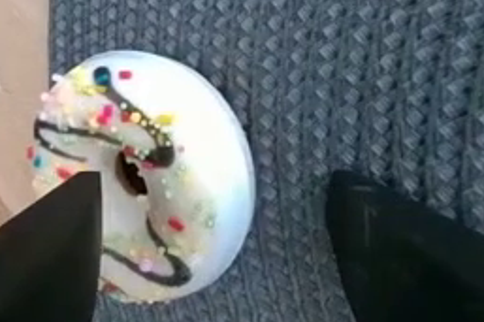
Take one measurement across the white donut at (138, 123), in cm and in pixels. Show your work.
Physical span ≈ 4.8 cm
Opposite edges: (77, 68), (218, 275)
Span in pixels = √((218 − 77)² + (275 − 68)²) = 250 px
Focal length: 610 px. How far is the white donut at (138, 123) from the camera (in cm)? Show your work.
Depth = focal length × physical span ÷ span in pixels = 610 × 4.8 ÷ 250 = 11.7 cm
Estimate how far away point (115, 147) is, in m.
0.118
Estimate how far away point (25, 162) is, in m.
0.152
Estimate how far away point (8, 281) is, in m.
0.065
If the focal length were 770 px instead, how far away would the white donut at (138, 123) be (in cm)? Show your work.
Depth = focal length × physical span ÷ span in pixels = 770 × 4.8 ÷ 250 = 14.8 cm
